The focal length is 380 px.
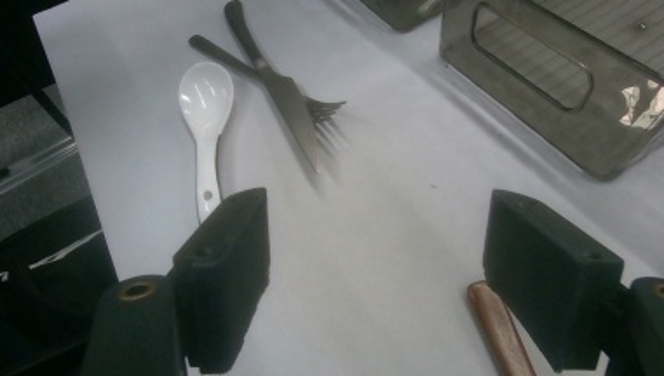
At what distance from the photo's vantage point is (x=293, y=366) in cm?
19.1

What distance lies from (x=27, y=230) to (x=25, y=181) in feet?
3.575

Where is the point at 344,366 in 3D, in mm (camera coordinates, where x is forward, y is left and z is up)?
(187, -6, -89)

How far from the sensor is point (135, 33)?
36.4 centimetres

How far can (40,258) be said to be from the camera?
387 millimetres

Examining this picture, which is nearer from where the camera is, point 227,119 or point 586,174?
point 586,174

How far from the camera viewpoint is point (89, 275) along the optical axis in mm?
290

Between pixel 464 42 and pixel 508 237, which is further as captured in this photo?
pixel 464 42

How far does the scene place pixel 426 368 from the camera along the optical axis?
7.10 inches

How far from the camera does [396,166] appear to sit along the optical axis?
243mm

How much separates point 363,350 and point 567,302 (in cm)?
13.7

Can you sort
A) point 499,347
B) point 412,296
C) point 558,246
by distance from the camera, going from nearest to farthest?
point 558,246 < point 499,347 < point 412,296

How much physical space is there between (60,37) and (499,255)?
1.496 ft

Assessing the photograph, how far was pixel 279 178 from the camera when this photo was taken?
9.93 inches

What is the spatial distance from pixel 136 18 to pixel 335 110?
0.249 meters

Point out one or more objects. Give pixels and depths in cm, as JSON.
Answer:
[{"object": "fork", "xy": [311, 117], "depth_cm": 27.0}]

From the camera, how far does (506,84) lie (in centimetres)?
23.6

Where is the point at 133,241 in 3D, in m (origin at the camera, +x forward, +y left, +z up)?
(0.245, 0.127, -0.034)
